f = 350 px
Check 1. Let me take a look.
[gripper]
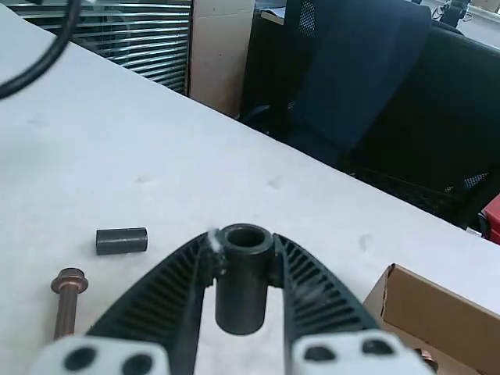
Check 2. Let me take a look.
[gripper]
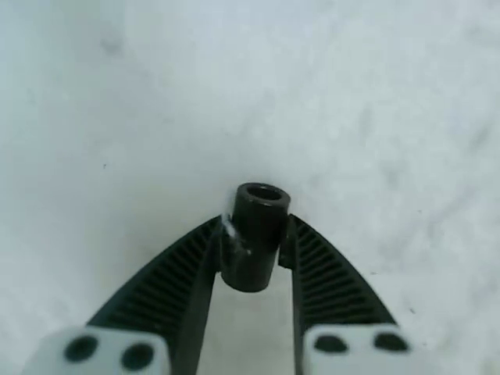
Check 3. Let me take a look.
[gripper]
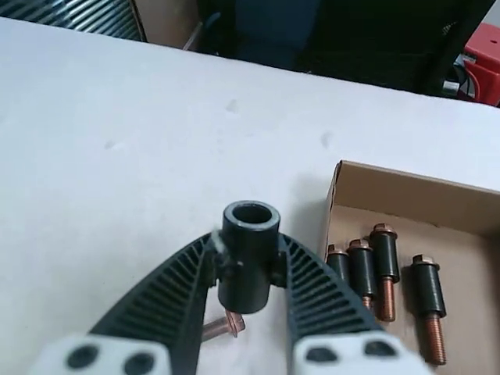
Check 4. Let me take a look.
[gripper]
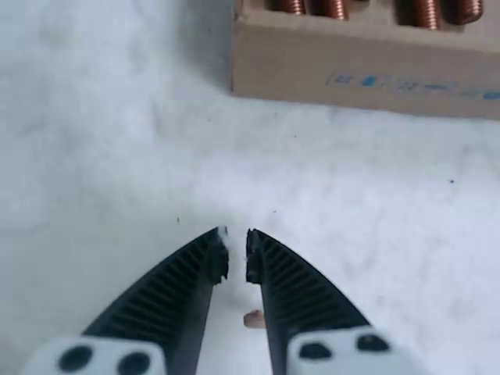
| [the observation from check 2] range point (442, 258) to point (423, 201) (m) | 0.025 |
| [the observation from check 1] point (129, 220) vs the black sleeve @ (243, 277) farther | point (129, 220) |
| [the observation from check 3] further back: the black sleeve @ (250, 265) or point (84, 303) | point (84, 303) |
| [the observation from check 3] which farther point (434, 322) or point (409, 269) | point (409, 269) |
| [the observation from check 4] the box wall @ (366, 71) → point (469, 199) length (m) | 0.089 |
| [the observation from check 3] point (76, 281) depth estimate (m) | 0.271 |
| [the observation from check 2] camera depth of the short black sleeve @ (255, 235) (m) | 0.126 |
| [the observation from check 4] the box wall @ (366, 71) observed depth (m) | 0.129 |
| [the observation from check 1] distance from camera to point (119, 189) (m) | 0.350 |
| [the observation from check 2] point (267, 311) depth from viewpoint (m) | 0.158 |
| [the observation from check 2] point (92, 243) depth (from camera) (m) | 0.163 |
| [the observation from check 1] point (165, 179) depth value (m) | 0.379 |
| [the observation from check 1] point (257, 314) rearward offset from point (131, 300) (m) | 0.038 |
